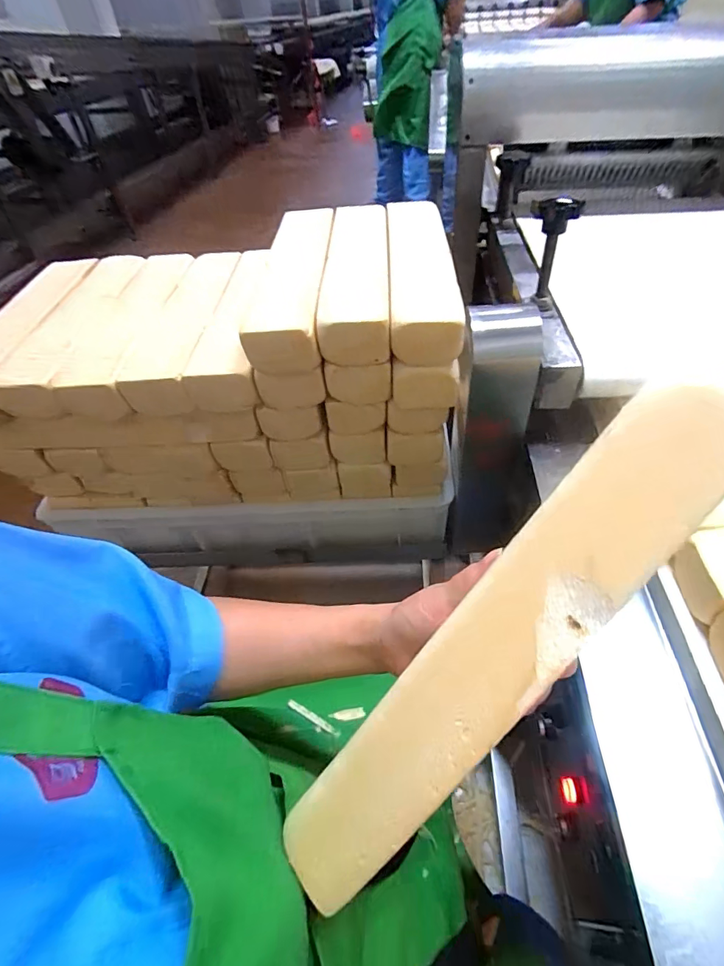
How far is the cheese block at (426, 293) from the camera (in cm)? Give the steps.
Endpoints: (424, 201), (428, 366)
Physical span ≈ 21.4 cm
Apparent span = √((428 - 424)² + (366 - 201)²) = 165 px
Focal length ≈ 440 px
Depth = focal length × physical span / apparent span = 440 × 21.4 / 165 = 57.1 cm
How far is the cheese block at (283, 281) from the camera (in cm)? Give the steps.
Endpoints: (292, 211), (278, 375)
Physical span ≈ 21.2 cm
Apparent span = √((292 - 278)² + (375 - 211)²) = 165 px
Depth = focal length × physical span / apparent span = 440 × 21.2 / 165 = 56.5 cm
